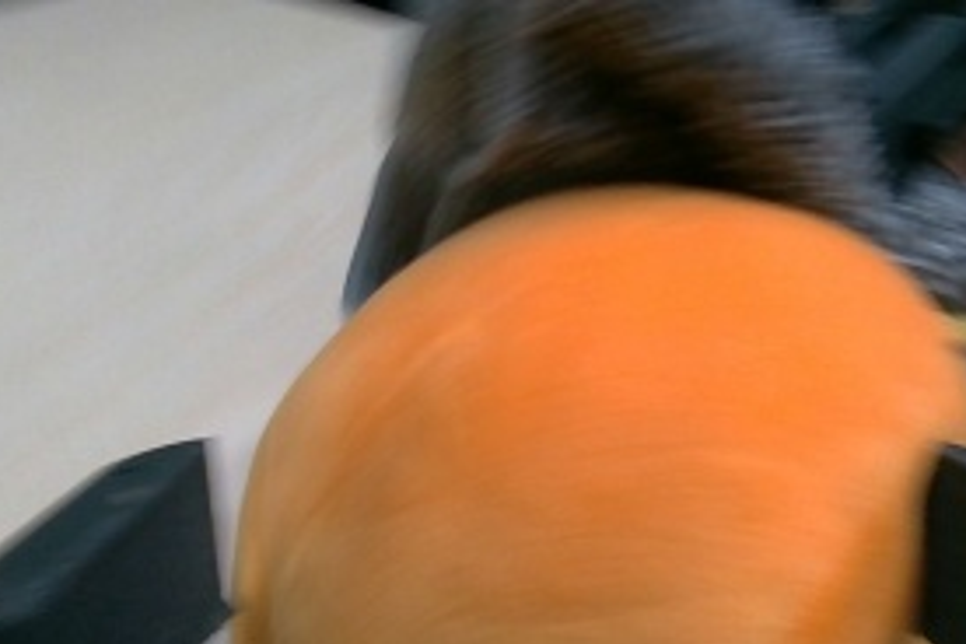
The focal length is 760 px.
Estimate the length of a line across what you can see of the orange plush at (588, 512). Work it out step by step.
True size ≈ 7.9 cm
Endpoints: (246, 512), (922, 512)
Apparent size = 922 − 246 = 676 px
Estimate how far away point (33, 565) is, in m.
0.06
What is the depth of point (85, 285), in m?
0.27
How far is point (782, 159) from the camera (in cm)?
11.4
